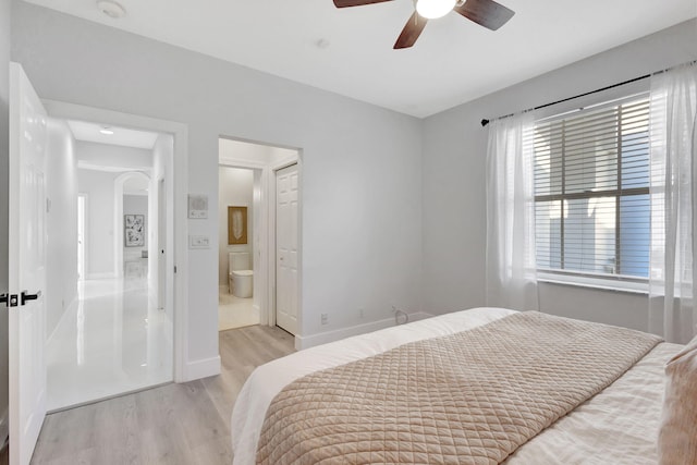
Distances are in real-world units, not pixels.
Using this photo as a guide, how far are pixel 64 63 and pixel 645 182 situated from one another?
4279mm

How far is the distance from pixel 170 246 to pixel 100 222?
5943 millimetres

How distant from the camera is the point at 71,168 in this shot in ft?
16.3

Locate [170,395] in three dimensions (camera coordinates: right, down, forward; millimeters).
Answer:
(-1327, 1218, 2408)

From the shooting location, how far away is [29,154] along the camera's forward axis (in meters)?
1.73

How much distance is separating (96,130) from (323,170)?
12.9 ft

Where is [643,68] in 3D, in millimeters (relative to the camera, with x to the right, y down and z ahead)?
(2228, -1244, 2443)

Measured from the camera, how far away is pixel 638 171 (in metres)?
2.51

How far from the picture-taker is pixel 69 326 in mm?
3994

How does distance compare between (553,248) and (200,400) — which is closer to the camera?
(200,400)

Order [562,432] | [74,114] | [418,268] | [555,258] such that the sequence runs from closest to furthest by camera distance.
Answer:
[562,432]
[74,114]
[555,258]
[418,268]

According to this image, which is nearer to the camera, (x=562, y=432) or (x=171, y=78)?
(x=562, y=432)

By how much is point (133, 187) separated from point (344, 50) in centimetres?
922

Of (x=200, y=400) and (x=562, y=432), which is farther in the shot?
(x=200, y=400)

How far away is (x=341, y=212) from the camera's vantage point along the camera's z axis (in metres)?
3.56

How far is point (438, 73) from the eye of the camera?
3.05 m

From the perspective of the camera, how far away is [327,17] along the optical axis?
2246 mm

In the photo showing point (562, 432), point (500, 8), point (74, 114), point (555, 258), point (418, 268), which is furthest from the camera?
point (418, 268)

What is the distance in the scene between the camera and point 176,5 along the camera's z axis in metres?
2.14

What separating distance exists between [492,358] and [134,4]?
295cm

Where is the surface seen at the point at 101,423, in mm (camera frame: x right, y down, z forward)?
(-1581, 1221, 2070)

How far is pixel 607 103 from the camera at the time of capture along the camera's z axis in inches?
104
